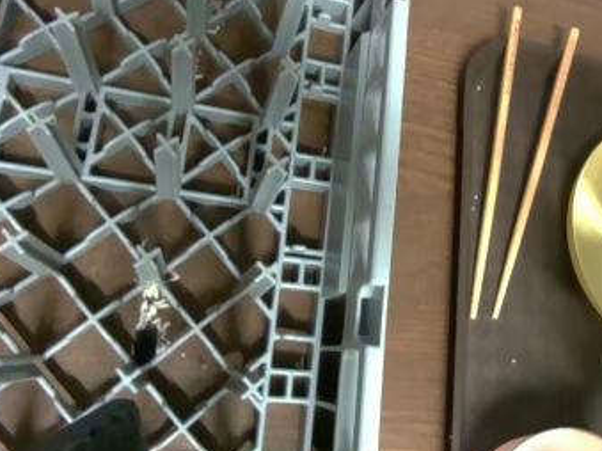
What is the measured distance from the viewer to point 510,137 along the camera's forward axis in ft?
1.380

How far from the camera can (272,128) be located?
0.370 meters

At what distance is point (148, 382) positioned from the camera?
1.109 ft

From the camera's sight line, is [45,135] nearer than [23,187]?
Yes

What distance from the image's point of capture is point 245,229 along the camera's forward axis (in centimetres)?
36.7

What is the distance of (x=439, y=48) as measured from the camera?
0.428 m

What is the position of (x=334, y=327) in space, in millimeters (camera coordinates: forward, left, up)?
(355, -22, -62)

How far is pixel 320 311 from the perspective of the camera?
1.170 ft

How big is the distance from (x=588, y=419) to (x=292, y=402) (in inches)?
8.56

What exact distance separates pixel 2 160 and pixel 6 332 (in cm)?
9.6

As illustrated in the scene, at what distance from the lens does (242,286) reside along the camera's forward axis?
1.159 ft

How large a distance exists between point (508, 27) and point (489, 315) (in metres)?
0.232

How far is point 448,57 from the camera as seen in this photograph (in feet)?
1.400

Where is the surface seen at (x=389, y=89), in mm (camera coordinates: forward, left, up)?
(304, -48, 72)

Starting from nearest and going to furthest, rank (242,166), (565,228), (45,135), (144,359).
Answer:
(45,135), (144,359), (242,166), (565,228)

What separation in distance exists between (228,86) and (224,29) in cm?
4.1

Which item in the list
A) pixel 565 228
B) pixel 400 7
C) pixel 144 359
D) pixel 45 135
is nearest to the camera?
pixel 45 135

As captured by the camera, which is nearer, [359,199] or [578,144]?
[359,199]

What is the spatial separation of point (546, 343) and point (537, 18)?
26.4 cm

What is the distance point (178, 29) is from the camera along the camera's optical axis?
384 mm

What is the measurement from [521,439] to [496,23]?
0.314 m

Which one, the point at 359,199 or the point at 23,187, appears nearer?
the point at 359,199

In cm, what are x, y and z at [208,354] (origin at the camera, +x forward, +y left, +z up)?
(35.1, 5.3, -7.6)
